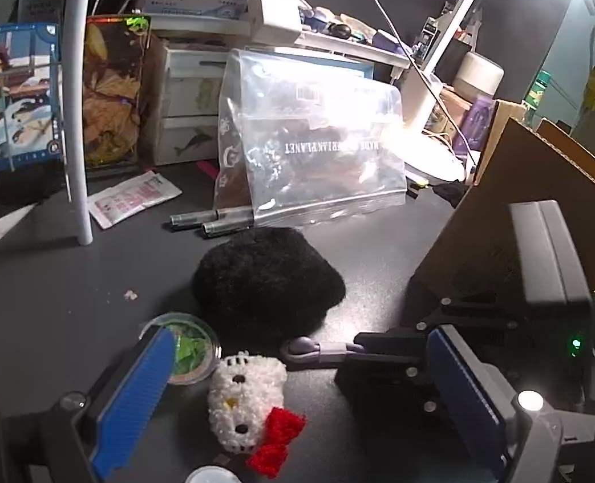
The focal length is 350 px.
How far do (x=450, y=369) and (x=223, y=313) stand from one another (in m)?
0.139

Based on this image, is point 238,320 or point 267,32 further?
point 267,32

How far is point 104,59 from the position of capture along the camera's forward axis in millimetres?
232

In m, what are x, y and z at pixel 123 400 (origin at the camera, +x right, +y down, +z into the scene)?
(-0.046, 0.042, 0.077)

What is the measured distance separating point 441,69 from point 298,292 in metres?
0.624

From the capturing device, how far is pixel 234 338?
20.4 cm

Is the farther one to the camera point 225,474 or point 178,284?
point 178,284

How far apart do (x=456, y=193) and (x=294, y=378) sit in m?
0.393

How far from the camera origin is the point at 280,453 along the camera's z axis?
0.509ft

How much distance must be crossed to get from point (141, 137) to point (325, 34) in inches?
9.04

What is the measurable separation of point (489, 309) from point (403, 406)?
90mm

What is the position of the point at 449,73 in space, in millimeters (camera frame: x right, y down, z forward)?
(312, -344, 611)

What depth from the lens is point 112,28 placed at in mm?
218

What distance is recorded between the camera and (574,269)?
0.110 meters

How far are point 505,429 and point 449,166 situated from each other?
0.538 m

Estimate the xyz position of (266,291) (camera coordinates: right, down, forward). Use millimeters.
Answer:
(-18, 29, 206)

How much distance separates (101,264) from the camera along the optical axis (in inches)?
9.18

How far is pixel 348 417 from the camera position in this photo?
0.204 meters

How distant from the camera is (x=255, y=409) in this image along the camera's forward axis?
16.4 centimetres

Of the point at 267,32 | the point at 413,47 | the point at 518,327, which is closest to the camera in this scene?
the point at 518,327

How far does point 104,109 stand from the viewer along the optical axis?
10.37 inches

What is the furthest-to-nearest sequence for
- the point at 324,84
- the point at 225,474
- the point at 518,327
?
the point at 324,84
the point at 518,327
the point at 225,474

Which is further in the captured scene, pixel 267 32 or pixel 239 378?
pixel 267 32
